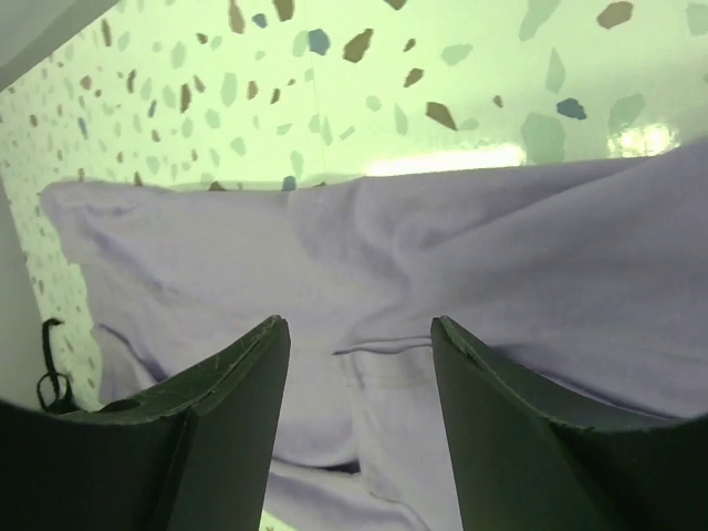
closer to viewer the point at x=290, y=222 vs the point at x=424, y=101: The point at x=424, y=101.
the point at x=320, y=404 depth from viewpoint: 28.9 cm.
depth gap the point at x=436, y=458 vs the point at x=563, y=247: 4.9 cm.
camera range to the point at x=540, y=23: 16.1 cm.
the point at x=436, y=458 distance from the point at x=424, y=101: 17.5 cm.
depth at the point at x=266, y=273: 28.7 cm.
